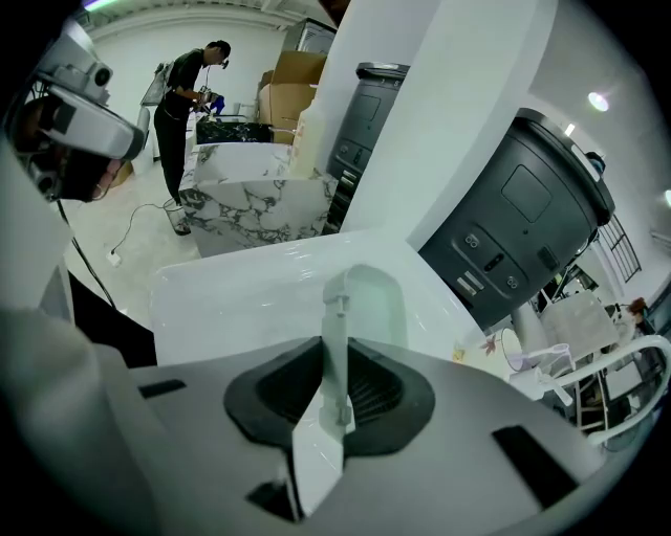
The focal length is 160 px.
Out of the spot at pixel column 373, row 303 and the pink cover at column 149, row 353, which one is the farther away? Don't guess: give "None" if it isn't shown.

None

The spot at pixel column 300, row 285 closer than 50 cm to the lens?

Yep

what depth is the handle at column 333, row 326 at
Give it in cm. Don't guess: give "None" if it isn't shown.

Around 11 cm

